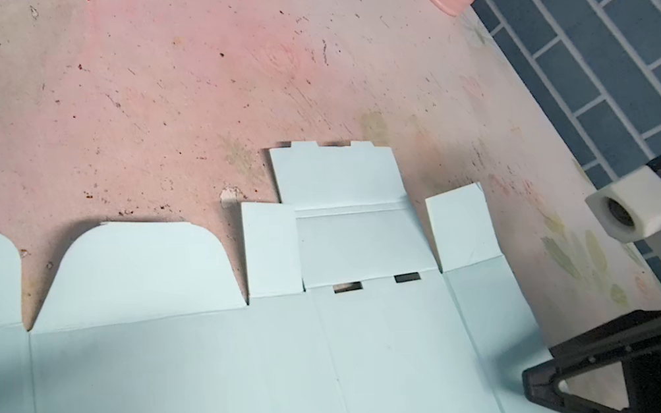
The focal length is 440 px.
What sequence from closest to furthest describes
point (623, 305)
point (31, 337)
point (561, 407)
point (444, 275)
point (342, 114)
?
point (31, 337) → point (561, 407) → point (444, 275) → point (342, 114) → point (623, 305)

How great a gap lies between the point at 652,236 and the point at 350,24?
0.274 metres

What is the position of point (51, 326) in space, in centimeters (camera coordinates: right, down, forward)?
(-10.6, 4.3, 14.7)

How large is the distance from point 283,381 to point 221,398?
0.035 m

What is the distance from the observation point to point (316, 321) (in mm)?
240

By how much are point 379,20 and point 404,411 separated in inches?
14.27

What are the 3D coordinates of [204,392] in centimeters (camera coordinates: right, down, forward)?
(-5.4, 7.5, 17.9)

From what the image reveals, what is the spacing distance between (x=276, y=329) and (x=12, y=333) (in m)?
0.122

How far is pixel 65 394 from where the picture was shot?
140 millimetres

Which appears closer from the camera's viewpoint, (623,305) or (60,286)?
(60,286)

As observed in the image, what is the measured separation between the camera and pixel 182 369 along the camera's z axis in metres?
0.177

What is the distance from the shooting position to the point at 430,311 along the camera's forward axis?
0.302 meters

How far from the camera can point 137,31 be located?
0.828 feet

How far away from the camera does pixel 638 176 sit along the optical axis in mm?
291

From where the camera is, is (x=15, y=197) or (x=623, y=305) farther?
(x=623, y=305)

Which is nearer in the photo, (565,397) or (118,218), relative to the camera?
(118,218)

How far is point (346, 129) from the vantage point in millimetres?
351

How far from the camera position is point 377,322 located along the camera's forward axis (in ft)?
0.888

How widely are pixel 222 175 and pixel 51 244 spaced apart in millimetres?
103

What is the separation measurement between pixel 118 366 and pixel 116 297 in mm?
27

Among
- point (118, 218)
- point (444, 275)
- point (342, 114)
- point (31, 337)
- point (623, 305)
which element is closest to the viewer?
point (31, 337)

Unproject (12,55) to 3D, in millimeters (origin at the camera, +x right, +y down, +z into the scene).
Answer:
(-154, -70, 188)

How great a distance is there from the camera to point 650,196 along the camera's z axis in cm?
28.4
